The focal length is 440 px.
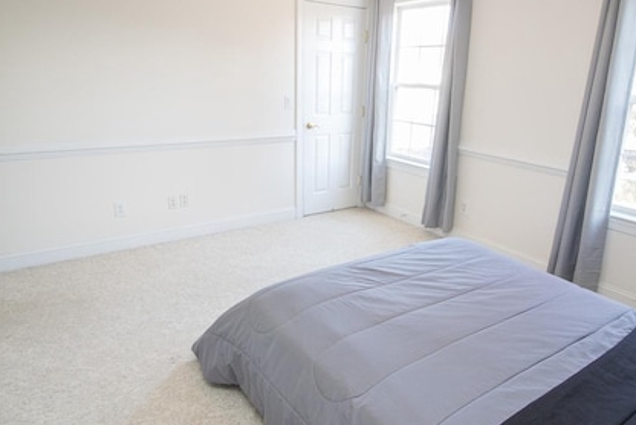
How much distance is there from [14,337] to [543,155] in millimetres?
3561

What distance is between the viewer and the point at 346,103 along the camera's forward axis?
457cm

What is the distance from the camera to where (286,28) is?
4045 mm

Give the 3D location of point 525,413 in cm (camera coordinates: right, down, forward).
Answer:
(58, 56, 120)

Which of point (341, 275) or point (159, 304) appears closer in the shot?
point (341, 275)

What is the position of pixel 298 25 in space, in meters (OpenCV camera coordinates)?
(-0.16, -1.72, 4.09)

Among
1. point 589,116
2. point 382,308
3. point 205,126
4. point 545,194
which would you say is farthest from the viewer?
point 205,126

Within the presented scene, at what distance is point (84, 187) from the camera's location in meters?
3.51

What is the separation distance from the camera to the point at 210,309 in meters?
2.86

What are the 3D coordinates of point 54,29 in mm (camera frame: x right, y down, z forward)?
(-1790, -1251, 3166)

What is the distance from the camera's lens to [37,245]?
343 centimetres

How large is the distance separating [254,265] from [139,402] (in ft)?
5.02

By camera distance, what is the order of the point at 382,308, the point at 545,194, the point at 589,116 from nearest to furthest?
1. the point at 382,308
2. the point at 589,116
3. the point at 545,194

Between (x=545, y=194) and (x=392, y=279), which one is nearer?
(x=392, y=279)

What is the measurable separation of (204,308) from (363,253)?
56.2 inches

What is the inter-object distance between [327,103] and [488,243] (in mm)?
2075

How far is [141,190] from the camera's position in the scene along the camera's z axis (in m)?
3.73

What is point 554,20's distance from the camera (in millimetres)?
2968

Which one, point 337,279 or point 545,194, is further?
point 545,194

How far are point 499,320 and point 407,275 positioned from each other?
1.58 ft

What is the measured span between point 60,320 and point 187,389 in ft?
3.56

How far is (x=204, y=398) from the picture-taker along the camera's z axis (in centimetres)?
209

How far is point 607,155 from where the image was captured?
8.78 ft
